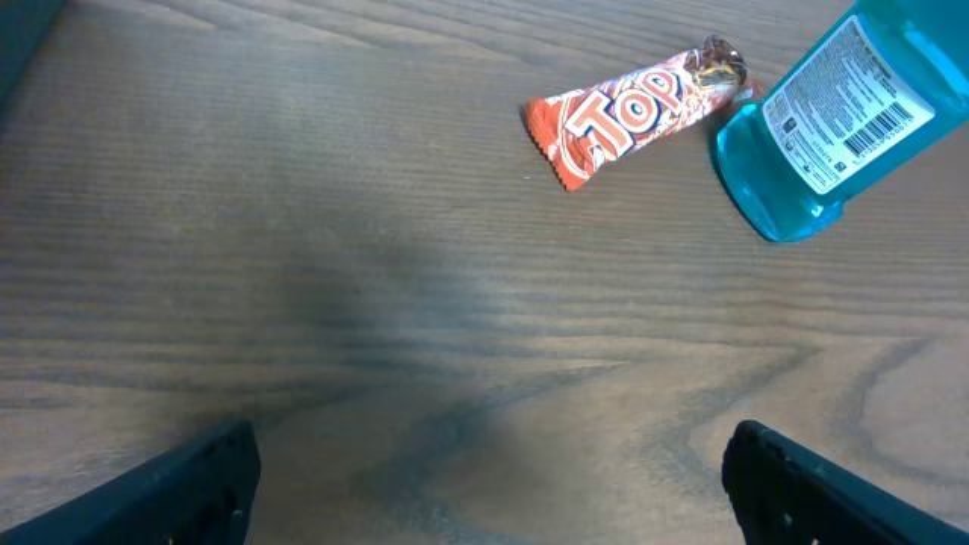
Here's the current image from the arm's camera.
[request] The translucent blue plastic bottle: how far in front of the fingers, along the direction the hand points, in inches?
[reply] 5.8 inches.
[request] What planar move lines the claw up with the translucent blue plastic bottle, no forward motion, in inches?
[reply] Correction is 6.4 inches right and 1.9 inches up.
